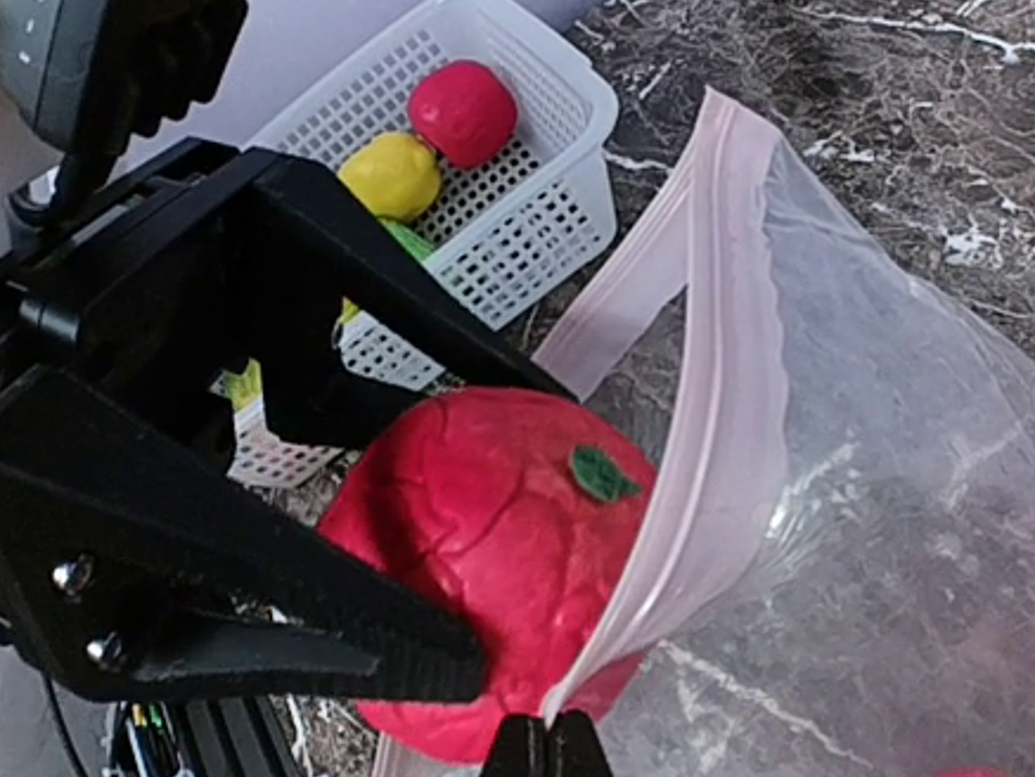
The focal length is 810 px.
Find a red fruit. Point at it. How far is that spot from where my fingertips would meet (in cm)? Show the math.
Where the fingertips would meet: at (547, 744), depth ≈ 9.4 cm
Red fruit: at (463, 112), depth ≈ 53.2 cm
Ahead = object depth - fingertip depth = 53.2 - 9.4 = 43.8 cm
Right of the fingertips ≈ -5.5 cm
Down from the fingertips ≈ -20.1 cm
Total distance = √(ahead² + right² + down²) = √(43.8² + (-5.5)² + (-20.1)²) = 48.5 cm
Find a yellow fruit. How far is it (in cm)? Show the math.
Location: (394, 171)
Edge pixels: (367, 145), (427, 205)
Span in pixels = √((427 - 367)² + (205 - 145)²) = 85 px
Actual span ≈ 6.1 cm
Depth = focal length × actual span / span in pixels = 810 × 6.1 / 85 = 58.1 cm
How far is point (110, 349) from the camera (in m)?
0.12
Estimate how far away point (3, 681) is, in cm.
55.3
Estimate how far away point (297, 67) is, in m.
0.60
